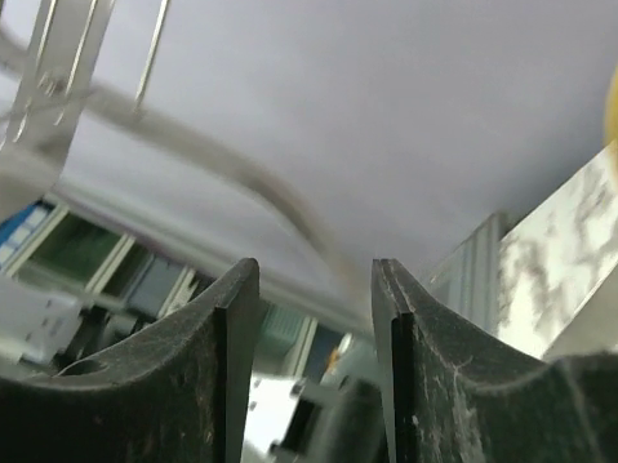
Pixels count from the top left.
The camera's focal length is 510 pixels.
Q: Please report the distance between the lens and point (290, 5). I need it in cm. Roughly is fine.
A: It's 46 centimeters away.
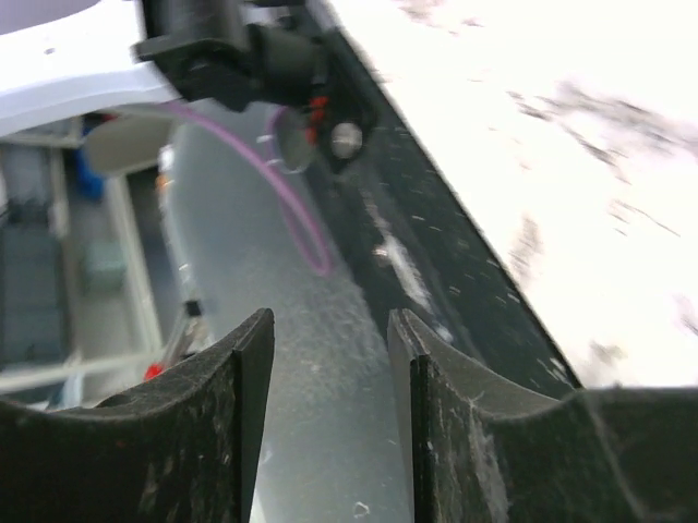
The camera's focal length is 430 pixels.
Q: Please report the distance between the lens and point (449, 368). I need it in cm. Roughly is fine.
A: It's 9 centimeters away.
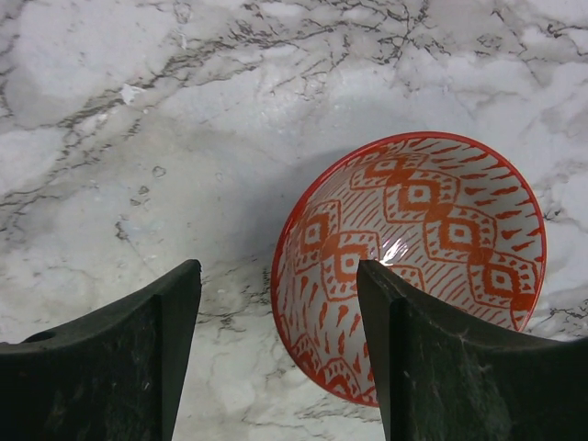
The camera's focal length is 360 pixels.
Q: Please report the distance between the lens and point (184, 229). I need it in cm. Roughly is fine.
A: It's 18 centimeters away.
